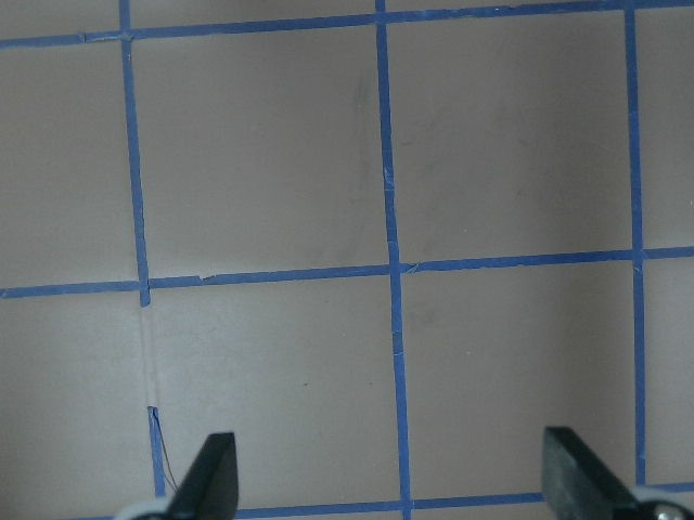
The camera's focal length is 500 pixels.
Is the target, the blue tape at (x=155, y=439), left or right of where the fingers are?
Confirmed: left.

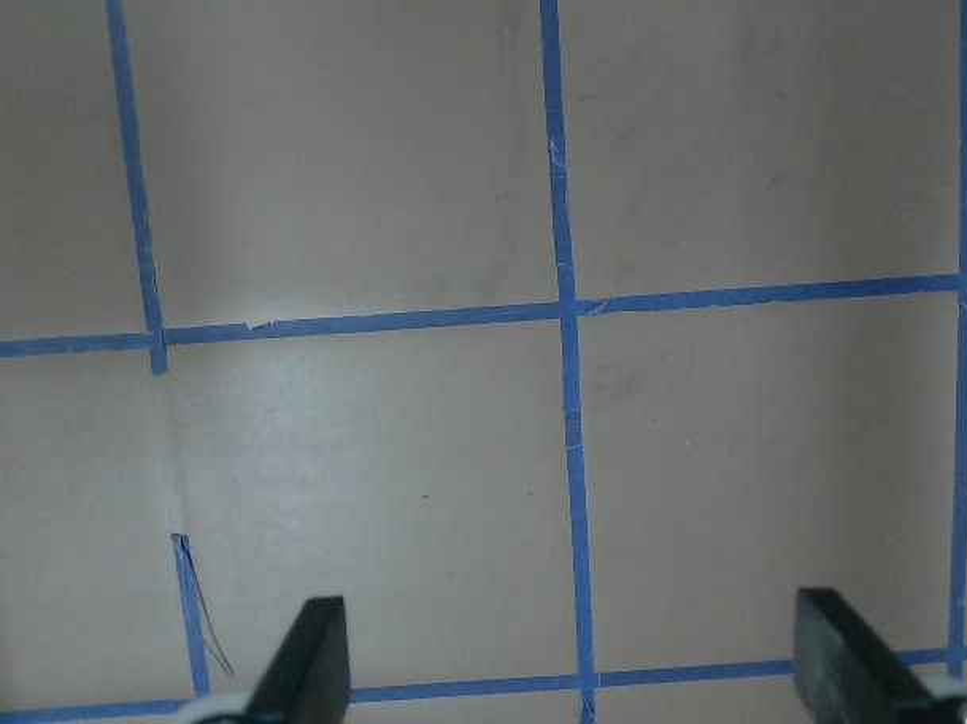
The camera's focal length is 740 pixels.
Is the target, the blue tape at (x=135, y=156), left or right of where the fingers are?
Confirmed: left.

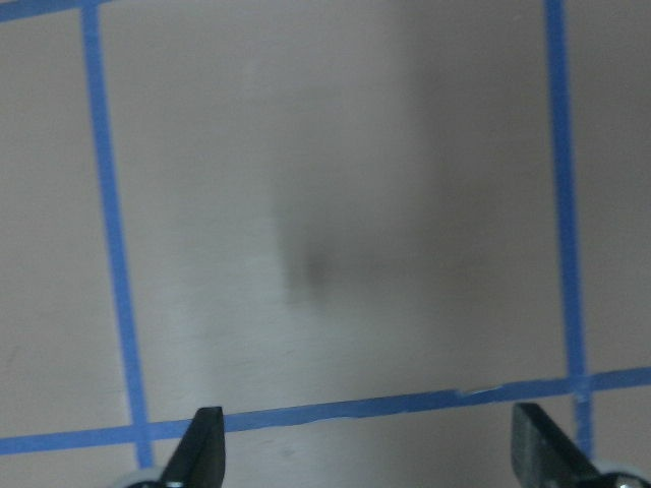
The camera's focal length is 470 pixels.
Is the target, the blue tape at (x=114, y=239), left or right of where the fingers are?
Confirmed: left.

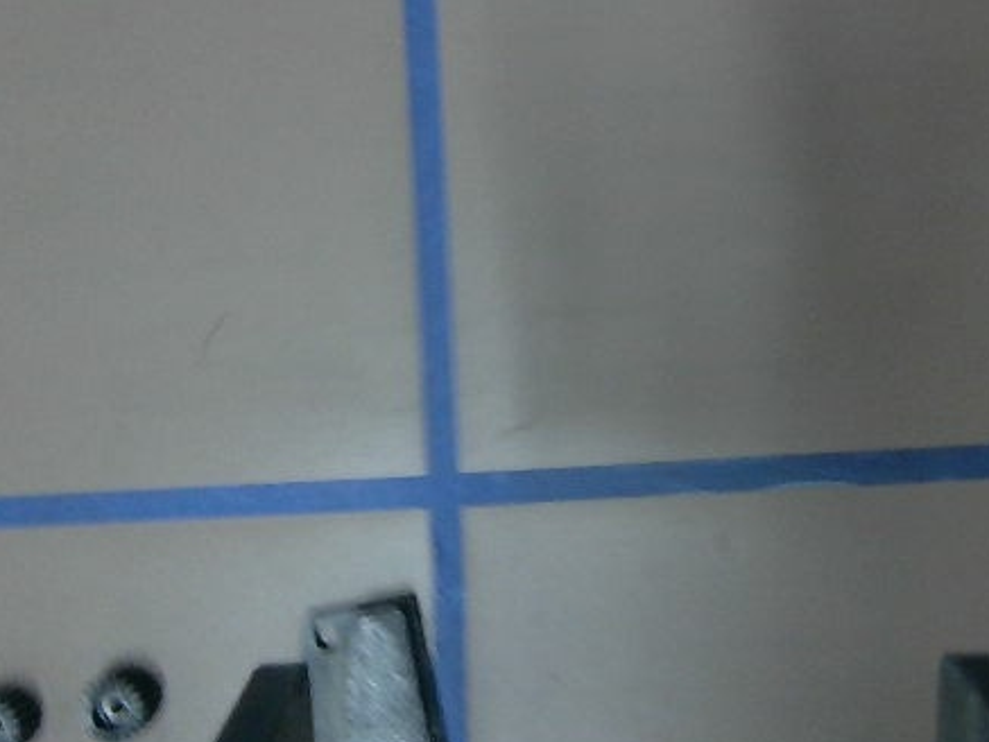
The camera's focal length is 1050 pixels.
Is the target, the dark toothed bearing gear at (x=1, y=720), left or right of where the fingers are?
Confirmed: left.

